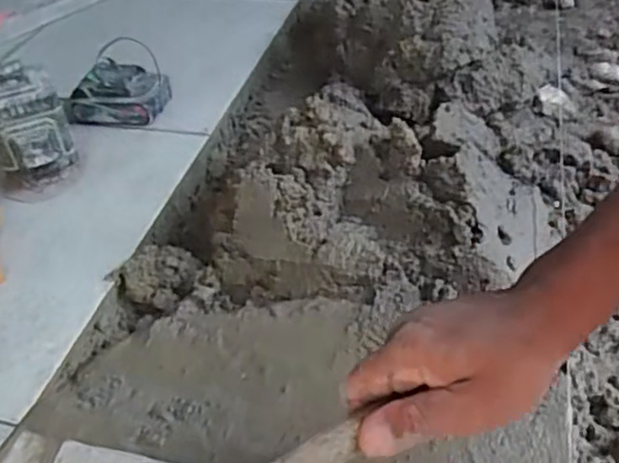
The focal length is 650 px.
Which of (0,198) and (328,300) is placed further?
(0,198)

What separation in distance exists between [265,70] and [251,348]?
53.5 cm

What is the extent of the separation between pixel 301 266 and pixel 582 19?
0.732 meters

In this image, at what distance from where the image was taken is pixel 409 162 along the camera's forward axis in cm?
63.1

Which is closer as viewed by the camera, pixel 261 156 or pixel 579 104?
pixel 261 156

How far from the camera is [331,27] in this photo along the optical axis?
892 mm

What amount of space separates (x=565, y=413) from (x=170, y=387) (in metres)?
0.307

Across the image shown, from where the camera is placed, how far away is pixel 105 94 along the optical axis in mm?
812

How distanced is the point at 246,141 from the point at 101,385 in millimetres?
397

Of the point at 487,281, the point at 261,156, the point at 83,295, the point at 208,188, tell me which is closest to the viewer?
the point at 487,281

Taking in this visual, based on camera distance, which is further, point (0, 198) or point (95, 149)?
point (95, 149)

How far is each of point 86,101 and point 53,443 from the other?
0.455 m

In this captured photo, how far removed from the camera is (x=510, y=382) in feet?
1.124

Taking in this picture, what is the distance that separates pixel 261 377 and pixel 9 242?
0.313 meters

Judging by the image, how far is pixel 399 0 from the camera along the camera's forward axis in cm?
82.2

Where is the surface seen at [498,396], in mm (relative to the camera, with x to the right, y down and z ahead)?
(99, 86, 340)

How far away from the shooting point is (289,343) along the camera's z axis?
54.7 centimetres

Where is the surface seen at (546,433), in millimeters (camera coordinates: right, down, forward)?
(171, 146, 471)

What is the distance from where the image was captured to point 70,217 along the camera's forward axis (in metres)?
0.700

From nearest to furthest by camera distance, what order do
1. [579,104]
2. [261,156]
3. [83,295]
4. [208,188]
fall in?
[83,295] → [261,156] → [208,188] → [579,104]

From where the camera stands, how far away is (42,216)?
700mm

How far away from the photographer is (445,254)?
1.895ft

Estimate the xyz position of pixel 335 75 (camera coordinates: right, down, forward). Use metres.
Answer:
(0.036, -0.214, 0.882)
